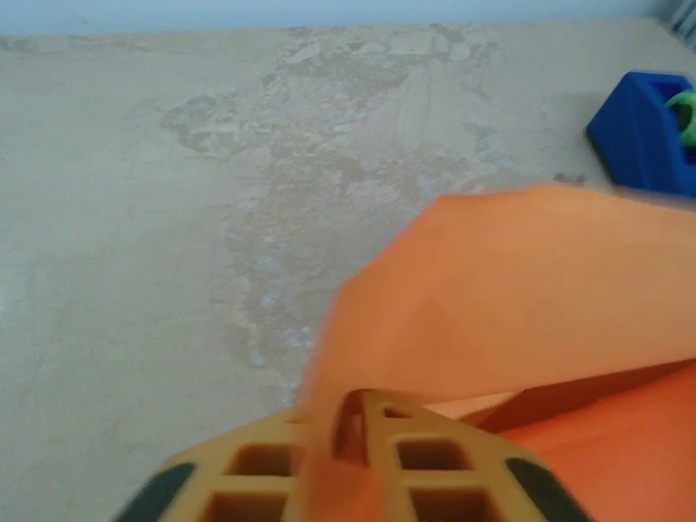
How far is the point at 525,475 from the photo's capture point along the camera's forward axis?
5.9 cm

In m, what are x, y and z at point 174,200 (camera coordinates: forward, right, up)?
(0.312, -0.125, 0.043)

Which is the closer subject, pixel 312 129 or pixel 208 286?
pixel 208 286

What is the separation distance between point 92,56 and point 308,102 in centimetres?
21.1

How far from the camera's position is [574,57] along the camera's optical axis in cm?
50.3

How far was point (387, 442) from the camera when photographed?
6.9 centimetres

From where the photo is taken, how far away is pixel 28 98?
1.170 feet

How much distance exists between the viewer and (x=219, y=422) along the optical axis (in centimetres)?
23.0

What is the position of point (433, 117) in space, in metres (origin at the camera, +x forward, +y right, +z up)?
(0.403, 0.086, 0.134)

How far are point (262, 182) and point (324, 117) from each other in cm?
9.8

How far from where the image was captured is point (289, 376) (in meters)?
0.248

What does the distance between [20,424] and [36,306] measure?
0.070m

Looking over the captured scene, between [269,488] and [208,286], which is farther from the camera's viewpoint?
[208,286]

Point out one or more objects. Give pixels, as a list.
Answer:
- paper [511, 295]

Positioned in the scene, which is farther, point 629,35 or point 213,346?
point 629,35

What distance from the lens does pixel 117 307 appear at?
0.260 m

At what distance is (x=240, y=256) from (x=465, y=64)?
0.343 m

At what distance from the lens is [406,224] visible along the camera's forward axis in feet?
1.067
